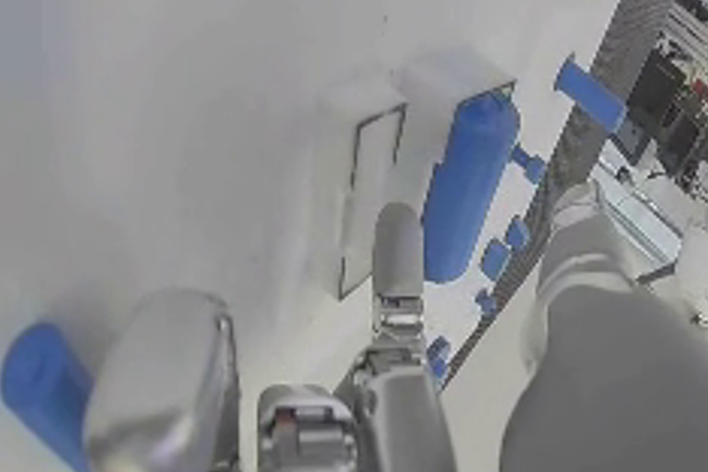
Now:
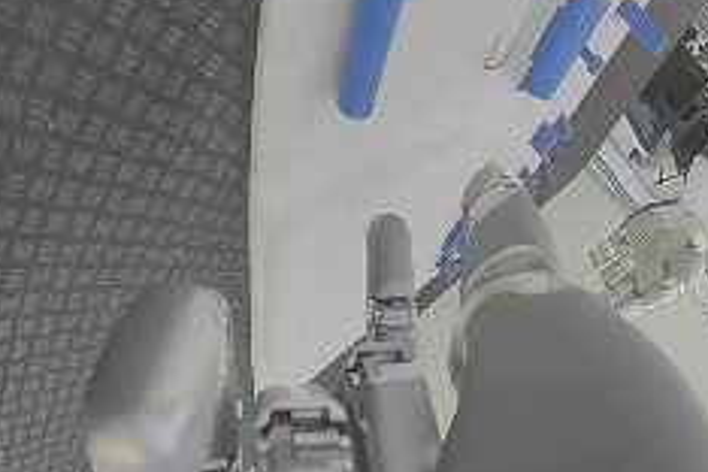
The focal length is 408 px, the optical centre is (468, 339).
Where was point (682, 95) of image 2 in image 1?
[659, 101]
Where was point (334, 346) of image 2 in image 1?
out of view
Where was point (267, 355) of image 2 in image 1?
out of view
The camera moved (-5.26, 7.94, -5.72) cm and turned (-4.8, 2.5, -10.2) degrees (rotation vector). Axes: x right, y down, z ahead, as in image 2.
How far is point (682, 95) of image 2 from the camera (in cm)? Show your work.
Match in image 1: (659, 101)
Lens distortion: too large to triangulate
Depth by eye ~ 155.8 cm
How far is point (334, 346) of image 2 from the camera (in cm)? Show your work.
Match in image 1: out of view, so can't triangulate
Depth by eye ~ 34.9 cm
